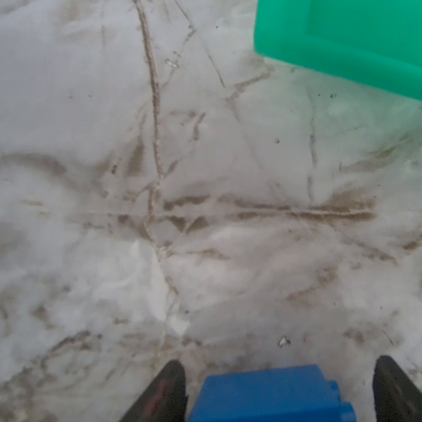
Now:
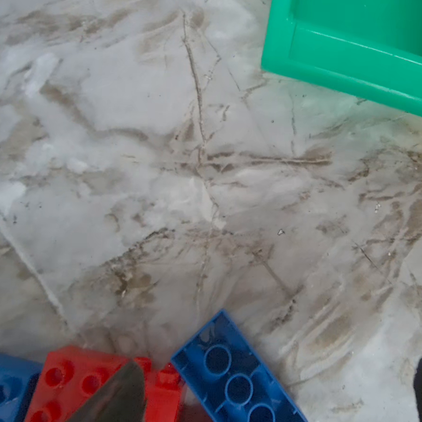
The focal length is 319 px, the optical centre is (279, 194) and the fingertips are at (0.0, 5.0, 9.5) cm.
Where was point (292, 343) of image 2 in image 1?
out of view
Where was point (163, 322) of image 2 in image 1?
out of view
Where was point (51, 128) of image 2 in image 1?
out of view
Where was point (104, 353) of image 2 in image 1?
out of view
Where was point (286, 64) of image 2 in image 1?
[300, 43]
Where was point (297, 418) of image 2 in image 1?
out of view
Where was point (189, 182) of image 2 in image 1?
[131, 250]
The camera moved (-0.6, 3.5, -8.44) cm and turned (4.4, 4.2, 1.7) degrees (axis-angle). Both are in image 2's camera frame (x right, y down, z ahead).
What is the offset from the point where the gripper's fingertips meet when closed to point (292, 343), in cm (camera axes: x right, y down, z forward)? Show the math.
Match in image 1: out of view, so can't triangulate
Estimated depth ≈ 17.7 cm
Right of the camera ≈ 0.7 cm
Down from the camera ≈ 7.7 cm
From the fingertips = (right, down, depth) − fingertips = (0.7, 7.7, 17.7) − (0.0, 5.0, 9.5) = (0.7, 2.7, 8.2) cm
Between the fingers? no
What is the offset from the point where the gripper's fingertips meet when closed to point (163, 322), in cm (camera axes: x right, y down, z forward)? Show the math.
Match in image 1: out of view, so can't triangulate
Estimated depth ≈ 17.2 cm
Right of the camera ≈ -6.2 cm
Down from the camera ≈ 6.4 cm
From the fingertips = (right, down, depth) − fingertips = (-6.2, 6.4, 17.2) − (0.0, 5.0, 9.5) = (-6.2, 1.4, 7.7) cm
Between the fingers? no
